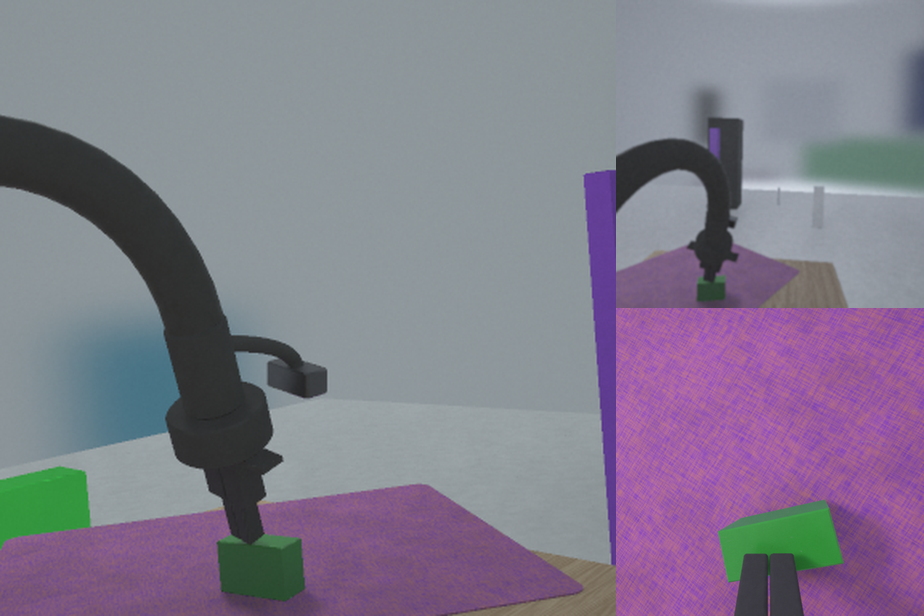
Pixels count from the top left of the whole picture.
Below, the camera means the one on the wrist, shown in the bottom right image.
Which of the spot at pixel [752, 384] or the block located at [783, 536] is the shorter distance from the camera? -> The block located at [783, 536]
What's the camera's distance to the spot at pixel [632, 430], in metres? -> 0.203 metres
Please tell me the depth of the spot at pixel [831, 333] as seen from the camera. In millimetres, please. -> 171 millimetres
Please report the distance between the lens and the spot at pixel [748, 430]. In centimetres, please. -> 18.0 centimetres
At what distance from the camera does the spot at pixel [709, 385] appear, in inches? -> 7.5 inches
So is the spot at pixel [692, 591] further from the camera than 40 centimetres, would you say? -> No
